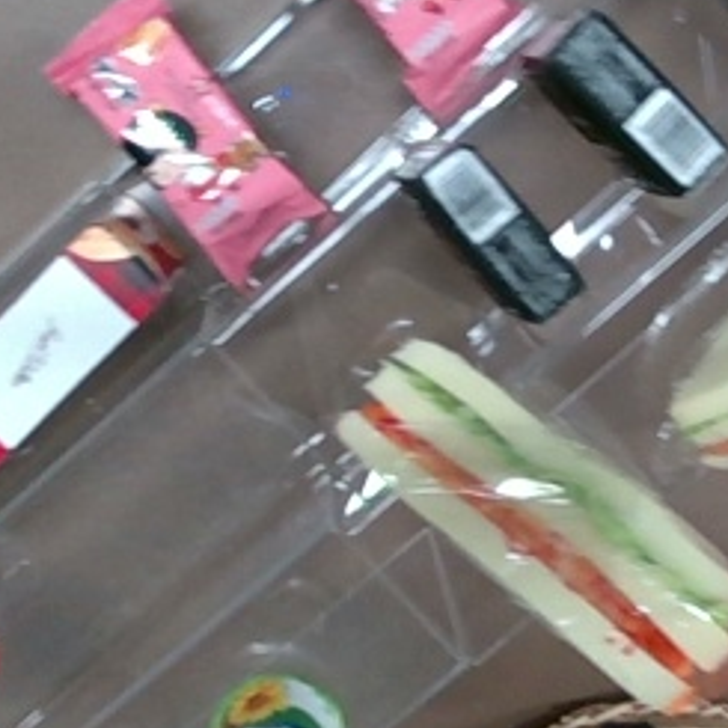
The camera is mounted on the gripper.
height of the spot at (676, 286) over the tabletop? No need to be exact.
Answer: Its height is 0 centimeters.
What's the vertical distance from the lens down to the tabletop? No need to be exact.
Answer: The camera is at 55 centimeters.
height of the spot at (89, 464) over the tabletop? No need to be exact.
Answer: It's 2 centimeters up.
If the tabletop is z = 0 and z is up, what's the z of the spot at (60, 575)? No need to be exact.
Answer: Its height is 2 centimeters.
